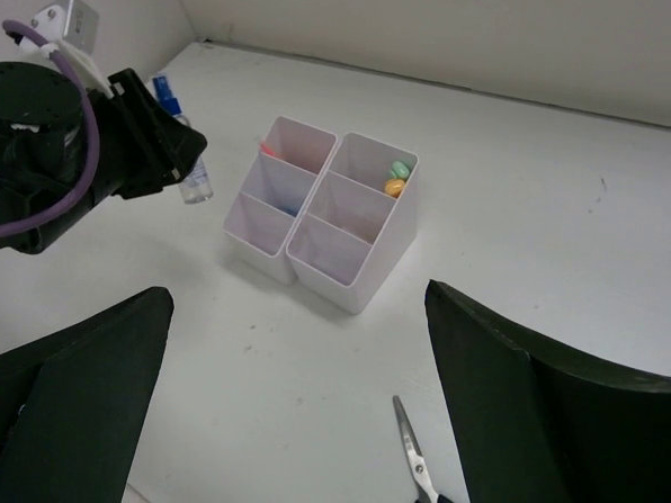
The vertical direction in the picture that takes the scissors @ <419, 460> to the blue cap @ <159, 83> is up.
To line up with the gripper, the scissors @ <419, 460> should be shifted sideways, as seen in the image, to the left.
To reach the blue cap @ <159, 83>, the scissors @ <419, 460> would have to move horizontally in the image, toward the left.
